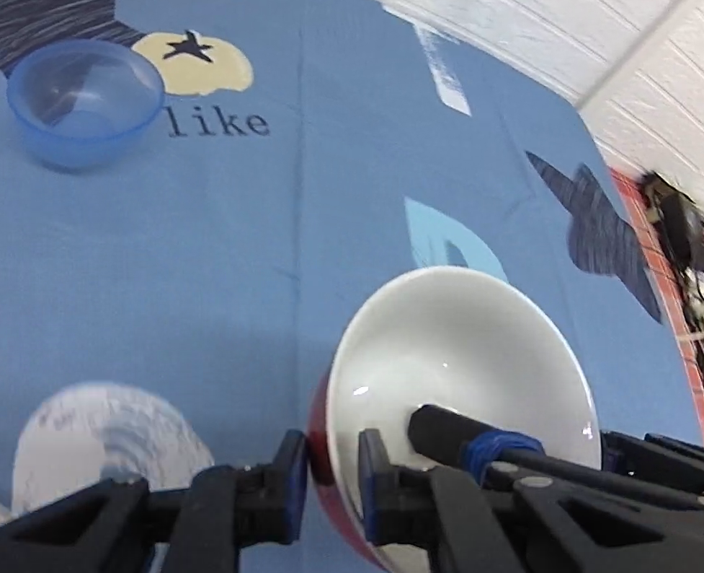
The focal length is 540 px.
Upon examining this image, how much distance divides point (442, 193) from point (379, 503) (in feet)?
1.276

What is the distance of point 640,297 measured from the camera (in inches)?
21.34

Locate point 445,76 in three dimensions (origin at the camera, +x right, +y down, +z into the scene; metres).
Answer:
(0.111, -0.250, 0.601)

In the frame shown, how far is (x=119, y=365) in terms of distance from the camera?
0.254 meters

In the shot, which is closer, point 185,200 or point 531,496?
point 531,496

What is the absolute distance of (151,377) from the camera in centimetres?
26.0

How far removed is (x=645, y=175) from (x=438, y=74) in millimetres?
578

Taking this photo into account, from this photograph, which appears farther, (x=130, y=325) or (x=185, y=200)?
(x=185, y=200)

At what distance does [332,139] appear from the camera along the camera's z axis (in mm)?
431

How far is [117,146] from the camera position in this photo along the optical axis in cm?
28.9

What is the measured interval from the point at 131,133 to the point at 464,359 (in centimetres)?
22.1

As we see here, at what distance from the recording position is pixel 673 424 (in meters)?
0.451

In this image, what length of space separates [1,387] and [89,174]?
14.8 cm

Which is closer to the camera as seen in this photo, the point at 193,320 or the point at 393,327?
the point at 393,327

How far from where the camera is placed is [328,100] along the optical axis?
0.460m

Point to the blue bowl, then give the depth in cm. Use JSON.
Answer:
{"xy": [83, 102], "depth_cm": 33.1}

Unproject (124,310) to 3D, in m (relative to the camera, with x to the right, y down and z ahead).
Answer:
(-0.122, 0.012, 0.272)

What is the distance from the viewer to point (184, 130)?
1.187 ft
